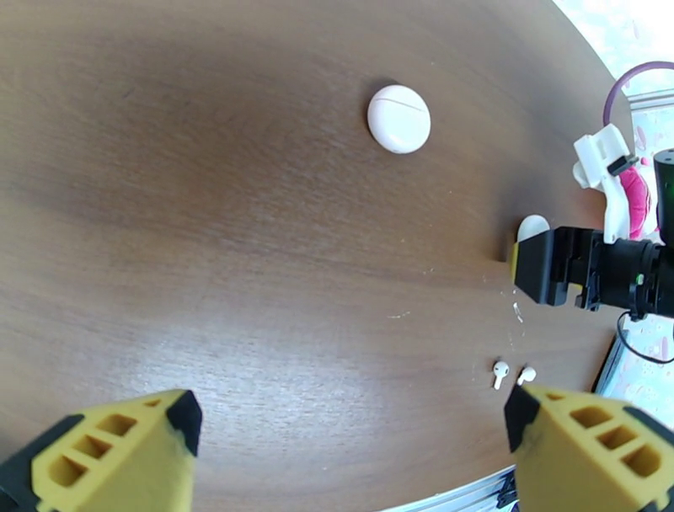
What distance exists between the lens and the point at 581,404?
2.49 inches

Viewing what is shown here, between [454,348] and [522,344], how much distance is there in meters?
0.110

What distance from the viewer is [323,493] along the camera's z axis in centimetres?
23.4

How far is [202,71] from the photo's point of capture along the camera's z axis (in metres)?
0.192

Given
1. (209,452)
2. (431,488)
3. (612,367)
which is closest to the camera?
(209,452)

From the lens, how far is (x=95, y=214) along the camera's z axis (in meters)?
0.166

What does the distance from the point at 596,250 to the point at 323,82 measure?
24.0 centimetres

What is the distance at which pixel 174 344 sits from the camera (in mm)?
189

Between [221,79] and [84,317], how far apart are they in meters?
0.171

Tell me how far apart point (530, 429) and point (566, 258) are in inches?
8.29

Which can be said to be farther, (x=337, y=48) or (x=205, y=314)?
(x=337, y=48)

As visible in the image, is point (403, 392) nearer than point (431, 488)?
Yes

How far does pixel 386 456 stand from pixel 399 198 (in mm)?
217

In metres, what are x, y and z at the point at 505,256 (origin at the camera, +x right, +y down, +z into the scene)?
(0.152, 0.015, 0.316)

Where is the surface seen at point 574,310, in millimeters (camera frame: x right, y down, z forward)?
(305, 94, 394)

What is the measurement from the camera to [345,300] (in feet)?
0.789

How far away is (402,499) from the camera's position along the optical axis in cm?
27.2

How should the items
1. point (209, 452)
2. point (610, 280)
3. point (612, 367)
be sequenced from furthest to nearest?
point (612, 367)
point (610, 280)
point (209, 452)

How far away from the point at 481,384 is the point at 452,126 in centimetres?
24.3

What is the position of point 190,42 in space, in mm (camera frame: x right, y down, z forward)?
(-102, -129, 186)

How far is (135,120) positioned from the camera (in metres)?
0.175

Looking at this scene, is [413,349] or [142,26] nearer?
[142,26]

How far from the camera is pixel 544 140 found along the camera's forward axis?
350 mm
